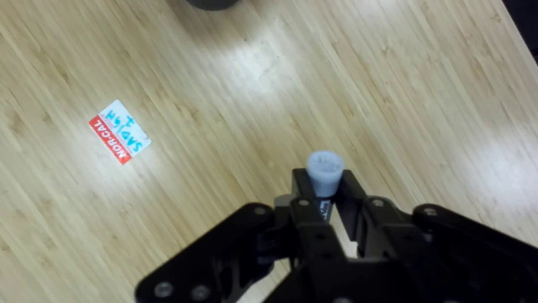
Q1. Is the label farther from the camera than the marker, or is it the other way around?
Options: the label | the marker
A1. the label

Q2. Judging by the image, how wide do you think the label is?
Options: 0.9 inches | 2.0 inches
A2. 2.0 inches

